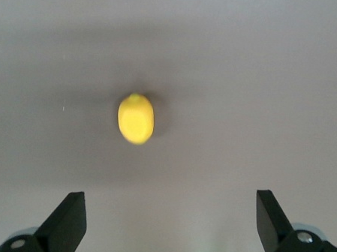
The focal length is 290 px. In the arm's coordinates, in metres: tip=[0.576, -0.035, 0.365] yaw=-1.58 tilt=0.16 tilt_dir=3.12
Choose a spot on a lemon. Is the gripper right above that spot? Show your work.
Lemon: pixel (136, 118)
Going straight down, the gripper lands at: (182, 66)
Offset right in the picture ≈ -0.078 m
Offset up in the picture ≈ -0.077 m
Picture right, in the arm's axes = (cos(yaw), sin(yaw)) = (cos(-1.58), sin(-1.58)) = (-0.009, -1.000)
Picture up, in the arm's axes = (-sin(yaw), cos(yaw)) = (1.000, -0.009)
Move = offset right * picture right + offset up * picture up = -0.078 * (-0.009, -1.000) + (-0.077) * (1.000, -0.009) = (-0.076, 0.079) m
New position = tip + move = (0.576, -0.035) + (-0.076, 0.079) = (0.500, 0.044) m
Length of the move = sqrt((-0.076)^2 + 0.079^2) = 0.110 m
Lined up (within 0.02 m)? 0.110 >= 0.02, so no
